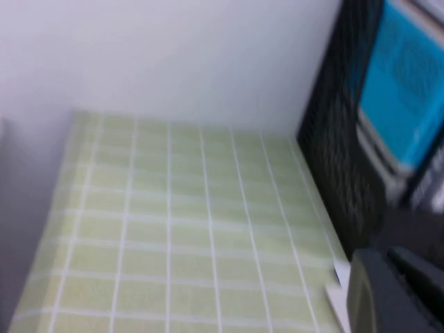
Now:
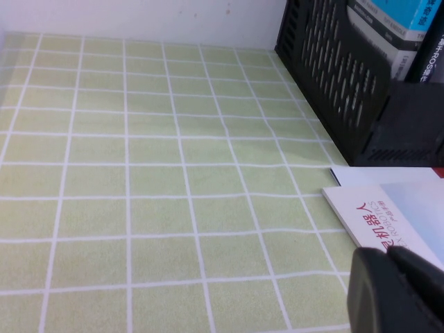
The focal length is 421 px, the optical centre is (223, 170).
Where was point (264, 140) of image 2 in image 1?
[280, 232]
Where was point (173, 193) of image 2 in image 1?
[204, 279]
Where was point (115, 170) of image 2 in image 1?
[159, 254]
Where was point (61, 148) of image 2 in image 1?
[118, 230]
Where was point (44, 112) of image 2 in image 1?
[105, 193]
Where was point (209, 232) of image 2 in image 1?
[230, 318]
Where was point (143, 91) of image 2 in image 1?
[184, 176]
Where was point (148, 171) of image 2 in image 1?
[184, 257]
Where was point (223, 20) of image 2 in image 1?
[254, 111]
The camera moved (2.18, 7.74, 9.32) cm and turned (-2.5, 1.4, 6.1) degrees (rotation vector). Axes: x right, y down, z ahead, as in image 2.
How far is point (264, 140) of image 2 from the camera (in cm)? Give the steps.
Match in image 1: (280, 232)
Lens distortion: small
With the camera's turn undone = (280, 232) rotated by (2.5, -1.4, -6.1) degrees = (275, 207)
Disparity in y = 207 − 140 = 67 px
Pixels from centre = 207 − 170 = 37 px
Depth = (focal length × move down − pixels from centre × move ahead) ÷ disparity = (421 × 7.74 − 37 × 9.32) ÷ 67 = (3258.54 − 344.84) ÷ 67 = 2913.7 ÷ 67 = 43.5 cm
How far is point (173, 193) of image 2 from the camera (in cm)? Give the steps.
Match in image 1: (204, 279)
Lens distortion: small
With the camera's turn undone = (204, 279) rotated by (2.5, -1.4, -6.1) degrees = (205, 262)
Disparity in y = 262 − 193 = 69 px
Pixels from centre = 262 − 170 = 92 px
Depth = (focal length × move down − pixels from centre × move ahead) ÷ disparity = (421 × 7.74 − 92 × 9.32) ÷ 69 = (3258.54 − 857.44) ÷ 69 = 2401.1 ÷ 69 = 34.8 cm
